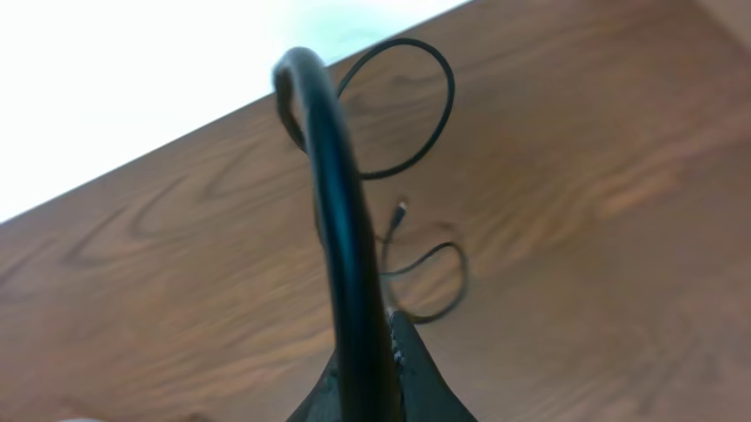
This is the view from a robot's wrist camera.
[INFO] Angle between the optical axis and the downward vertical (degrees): 20°
